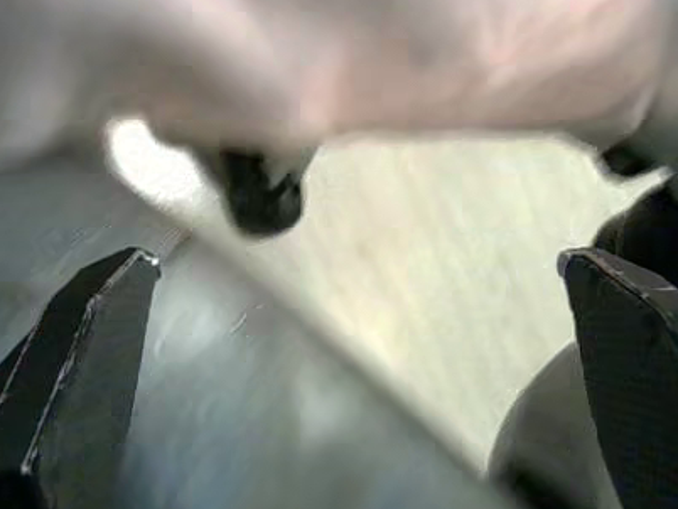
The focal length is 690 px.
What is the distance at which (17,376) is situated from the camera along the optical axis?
0.248 ft

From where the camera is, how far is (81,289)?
9.0 cm

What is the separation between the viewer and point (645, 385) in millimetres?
89

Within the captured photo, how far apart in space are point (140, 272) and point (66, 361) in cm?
2.8

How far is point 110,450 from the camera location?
0.296ft

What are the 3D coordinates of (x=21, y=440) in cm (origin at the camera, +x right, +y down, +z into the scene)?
(-3.1, 1.8, 6.8)

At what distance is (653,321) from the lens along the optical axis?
8.9cm

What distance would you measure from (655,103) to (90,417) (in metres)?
0.20

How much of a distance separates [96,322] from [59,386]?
1.2cm

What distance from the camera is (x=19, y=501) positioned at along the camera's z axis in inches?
2.65

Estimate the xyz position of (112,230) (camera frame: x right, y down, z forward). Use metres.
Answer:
(-0.047, -0.005, 0.140)

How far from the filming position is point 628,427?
92mm

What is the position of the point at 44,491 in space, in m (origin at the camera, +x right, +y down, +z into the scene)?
(-0.029, 0.023, 0.069)

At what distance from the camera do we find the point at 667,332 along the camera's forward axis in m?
0.09

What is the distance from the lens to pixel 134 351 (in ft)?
0.34
